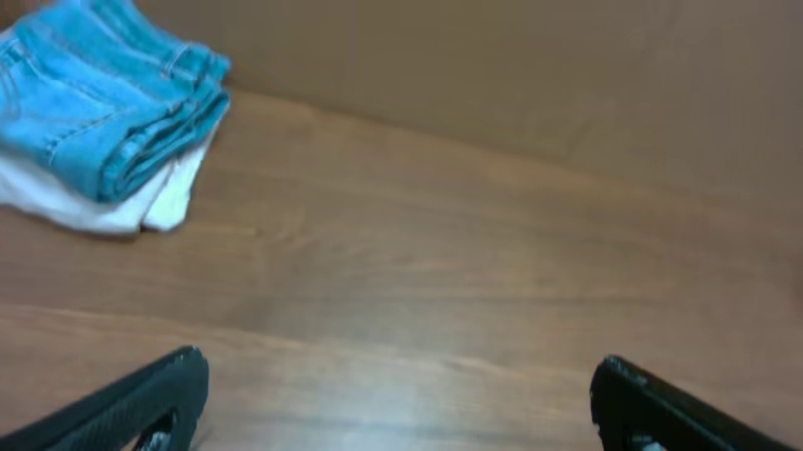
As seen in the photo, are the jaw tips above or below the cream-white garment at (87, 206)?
In the photo, the jaw tips are below the cream-white garment at (87, 206).

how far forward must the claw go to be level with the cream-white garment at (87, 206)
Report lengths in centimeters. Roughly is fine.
28 cm ahead.

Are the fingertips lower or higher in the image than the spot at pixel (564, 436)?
In the image, the fingertips appear higher than the spot at pixel (564, 436).

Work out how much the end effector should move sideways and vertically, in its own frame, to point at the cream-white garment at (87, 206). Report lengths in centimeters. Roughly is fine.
You'd move 30 cm left and 8 cm down.

